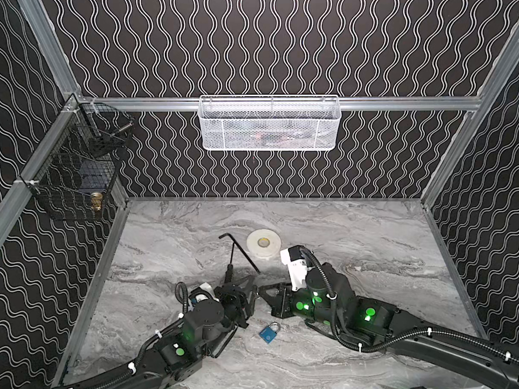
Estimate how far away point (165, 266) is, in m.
1.037
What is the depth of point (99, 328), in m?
0.908
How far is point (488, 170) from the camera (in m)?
0.931
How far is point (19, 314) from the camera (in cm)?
72.8
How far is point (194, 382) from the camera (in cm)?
82.2
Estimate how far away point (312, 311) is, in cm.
60.5
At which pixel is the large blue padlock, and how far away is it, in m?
(267, 334), 0.890 m
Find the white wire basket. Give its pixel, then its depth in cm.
(275, 118), 60.4 cm
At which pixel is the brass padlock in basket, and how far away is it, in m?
(96, 197), 0.825 m
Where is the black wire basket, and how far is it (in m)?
(76, 172), 0.947 m
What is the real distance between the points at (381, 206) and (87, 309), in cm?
107.3
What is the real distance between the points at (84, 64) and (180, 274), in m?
0.656
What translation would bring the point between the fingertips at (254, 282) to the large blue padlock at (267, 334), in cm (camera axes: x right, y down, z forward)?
3.6, 16.4, 12.0
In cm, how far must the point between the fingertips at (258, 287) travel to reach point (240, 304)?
6.4
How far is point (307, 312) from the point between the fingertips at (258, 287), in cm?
14.5
